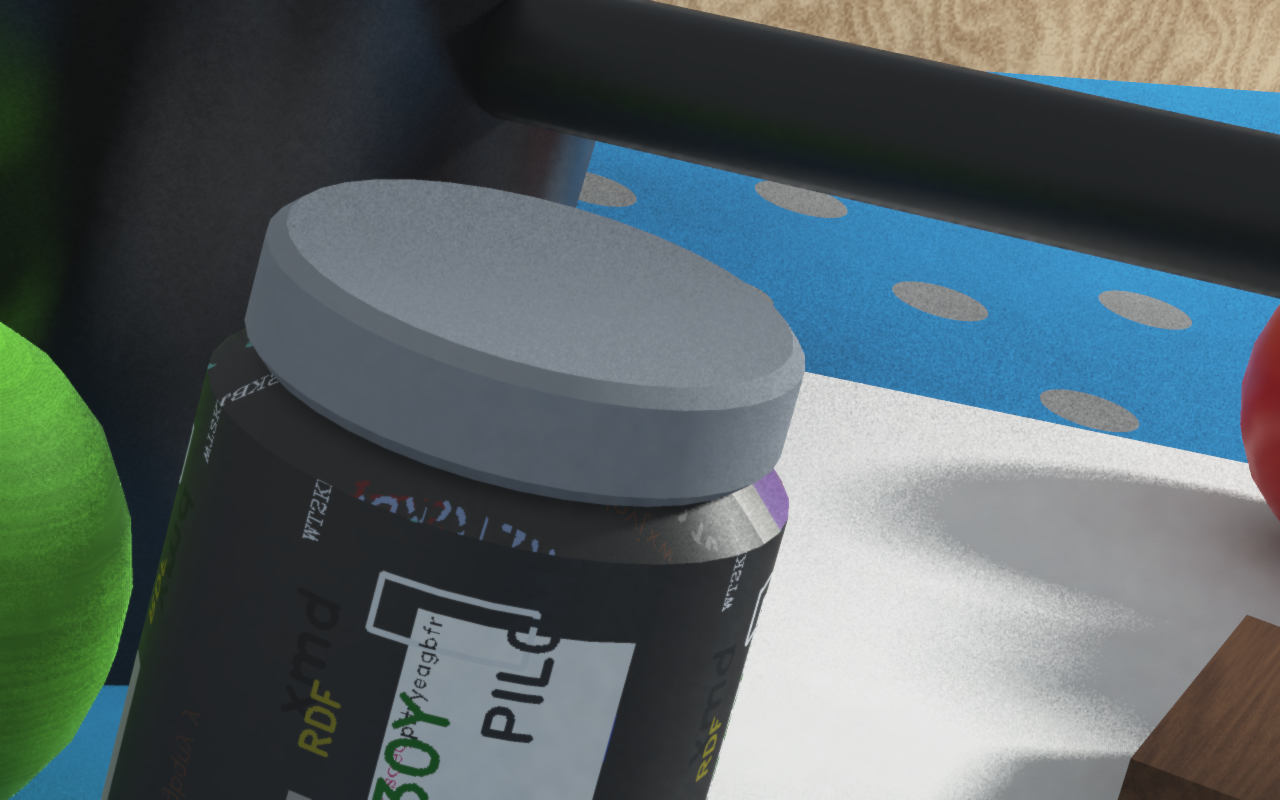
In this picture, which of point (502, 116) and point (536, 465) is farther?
point (502, 116)

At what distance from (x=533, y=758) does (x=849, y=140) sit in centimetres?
17.5

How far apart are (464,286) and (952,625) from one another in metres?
0.318

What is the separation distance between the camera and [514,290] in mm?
659

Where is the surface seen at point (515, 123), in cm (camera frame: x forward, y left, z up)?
(85.1, 1.9, 4.2)

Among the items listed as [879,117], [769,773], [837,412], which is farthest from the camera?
[837,412]

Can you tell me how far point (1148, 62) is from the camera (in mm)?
1426

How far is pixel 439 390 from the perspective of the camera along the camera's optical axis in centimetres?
63.6

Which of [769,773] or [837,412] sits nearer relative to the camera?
[769,773]

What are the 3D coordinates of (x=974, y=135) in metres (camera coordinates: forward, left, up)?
(0.789, -0.047, 0.037)

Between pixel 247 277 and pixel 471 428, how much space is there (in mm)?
195

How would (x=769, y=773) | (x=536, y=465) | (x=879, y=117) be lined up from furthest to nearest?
(x=769, y=773)
(x=879, y=117)
(x=536, y=465)

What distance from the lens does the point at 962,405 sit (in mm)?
1070

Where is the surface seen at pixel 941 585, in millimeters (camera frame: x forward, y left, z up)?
(977, -52, -32)

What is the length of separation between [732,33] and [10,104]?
0.104m

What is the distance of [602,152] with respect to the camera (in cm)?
116.2

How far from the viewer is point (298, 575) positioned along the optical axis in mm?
646

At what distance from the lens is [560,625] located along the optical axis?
643 mm

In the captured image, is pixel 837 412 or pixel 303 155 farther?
pixel 837 412

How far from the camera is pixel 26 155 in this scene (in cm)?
80.7

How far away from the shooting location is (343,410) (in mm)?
642

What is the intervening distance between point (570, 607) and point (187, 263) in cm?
19.2

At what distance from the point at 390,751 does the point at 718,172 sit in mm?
532
